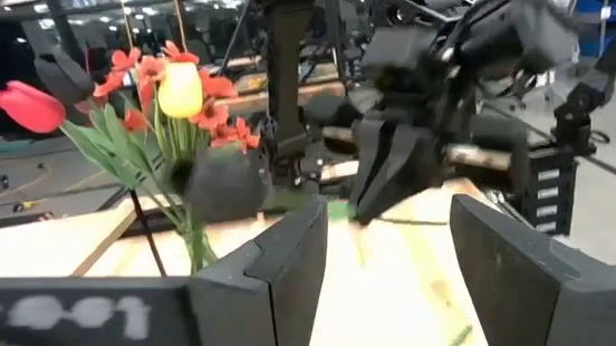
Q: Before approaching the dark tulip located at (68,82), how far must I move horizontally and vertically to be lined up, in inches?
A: left: 10.6 in, then up: 0.1 in
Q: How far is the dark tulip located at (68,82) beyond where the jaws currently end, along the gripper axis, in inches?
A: about 8.6 in
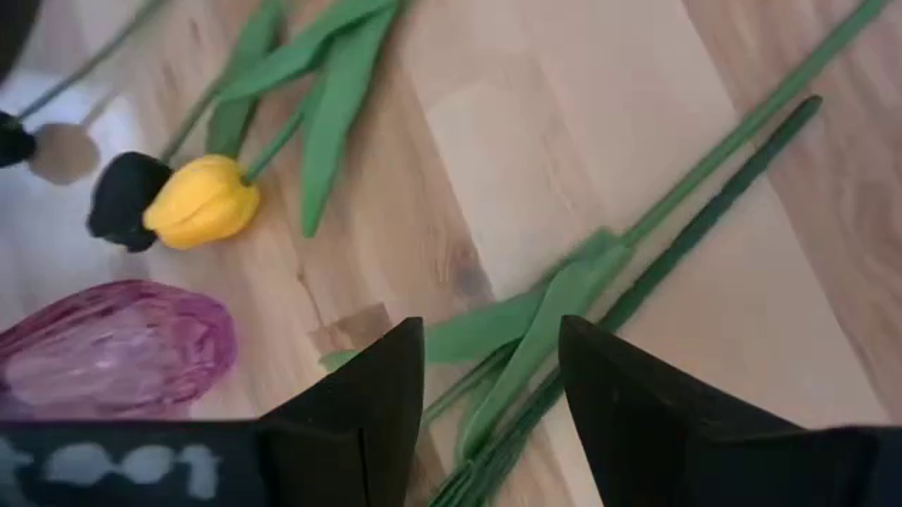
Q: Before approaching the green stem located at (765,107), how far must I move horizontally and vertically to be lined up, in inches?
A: right: 3.0 in, then up: 2.0 in
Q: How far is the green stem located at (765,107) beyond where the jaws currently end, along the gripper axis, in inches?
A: about 1.4 in
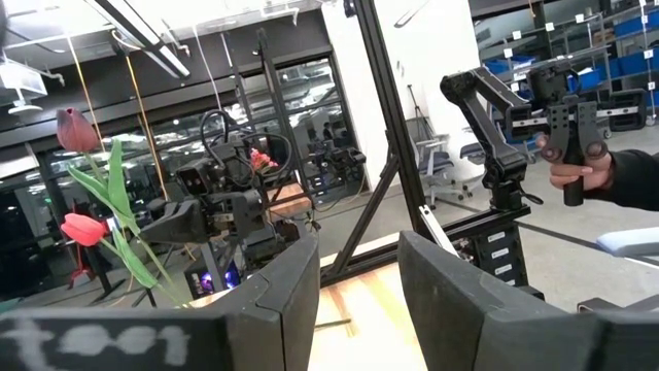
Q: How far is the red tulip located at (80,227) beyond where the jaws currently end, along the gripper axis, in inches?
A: about 10.8 in
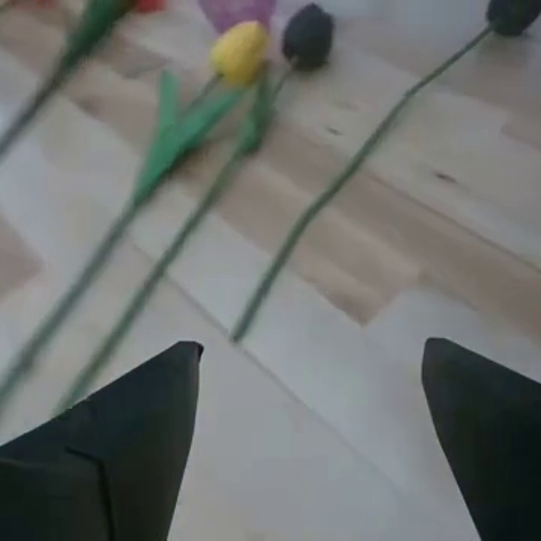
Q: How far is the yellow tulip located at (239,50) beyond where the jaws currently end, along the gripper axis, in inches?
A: about 10.3 in
